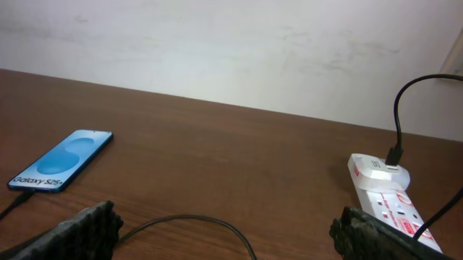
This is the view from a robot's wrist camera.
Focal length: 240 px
<question>State the lateral offset of the white socket strip with respect to the gripper tips.</question>
<answer>213 mm to the right.</answer>
<question>The white socket strip: still ahead of the fingertips after they advance 100 mm in the direction they face? True or false?</question>
<answer>True.</answer>
